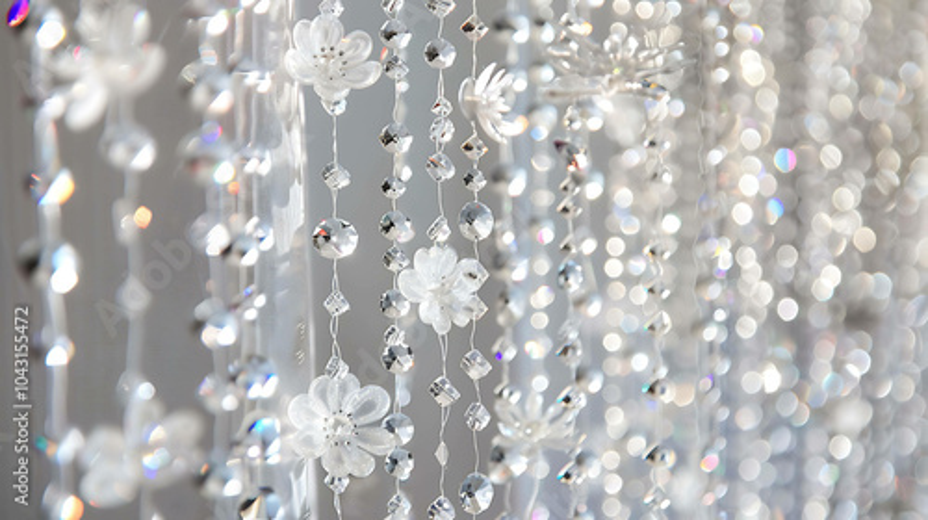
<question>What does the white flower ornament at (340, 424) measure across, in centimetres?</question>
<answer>About 4.1 cm.</answer>
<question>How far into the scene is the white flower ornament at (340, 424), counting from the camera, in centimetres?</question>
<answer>About 66.1 cm.</answer>
